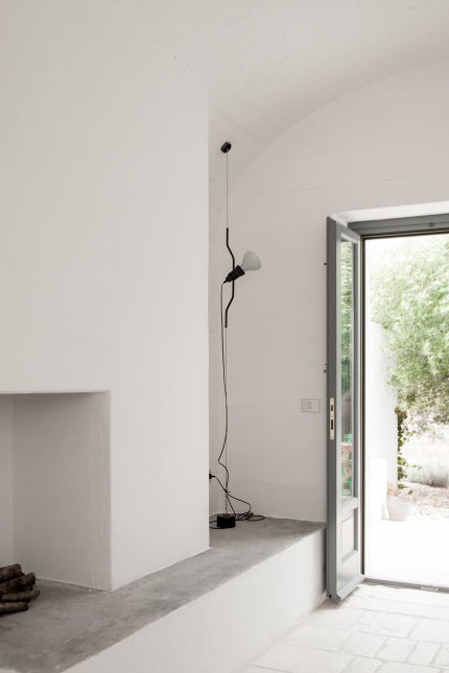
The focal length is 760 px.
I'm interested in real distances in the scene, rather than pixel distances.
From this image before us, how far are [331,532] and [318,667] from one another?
1.07 m

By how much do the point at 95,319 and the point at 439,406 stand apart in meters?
6.67

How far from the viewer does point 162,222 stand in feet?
11.8

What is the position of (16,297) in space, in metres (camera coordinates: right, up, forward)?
(-0.73, 0.13, 2.69)

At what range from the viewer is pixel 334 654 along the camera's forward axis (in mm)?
3588

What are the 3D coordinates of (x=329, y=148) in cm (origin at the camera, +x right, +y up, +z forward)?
(66, 118, 482)

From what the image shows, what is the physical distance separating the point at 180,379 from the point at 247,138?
1851 millimetres

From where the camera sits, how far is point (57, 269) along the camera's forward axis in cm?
289

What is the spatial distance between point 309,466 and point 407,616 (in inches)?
42.5

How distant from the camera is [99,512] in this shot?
3151 mm

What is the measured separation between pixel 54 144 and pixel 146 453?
1.38 m

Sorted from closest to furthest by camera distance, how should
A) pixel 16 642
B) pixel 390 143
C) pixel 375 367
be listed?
pixel 16 642, pixel 390 143, pixel 375 367

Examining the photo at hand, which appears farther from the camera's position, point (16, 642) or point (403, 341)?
point (403, 341)

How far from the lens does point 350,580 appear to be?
4651 mm

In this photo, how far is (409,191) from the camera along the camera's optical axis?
4572 mm

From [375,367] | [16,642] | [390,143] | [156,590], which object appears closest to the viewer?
[16,642]

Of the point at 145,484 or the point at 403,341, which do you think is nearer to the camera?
the point at 145,484

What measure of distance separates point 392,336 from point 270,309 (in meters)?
4.37

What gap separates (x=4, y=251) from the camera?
2.65 m

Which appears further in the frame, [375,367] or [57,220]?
[375,367]

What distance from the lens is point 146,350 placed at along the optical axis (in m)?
3.43

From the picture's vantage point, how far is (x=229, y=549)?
3919 millimetres

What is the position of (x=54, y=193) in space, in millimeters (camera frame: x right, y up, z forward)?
(-640, 538, 2895)
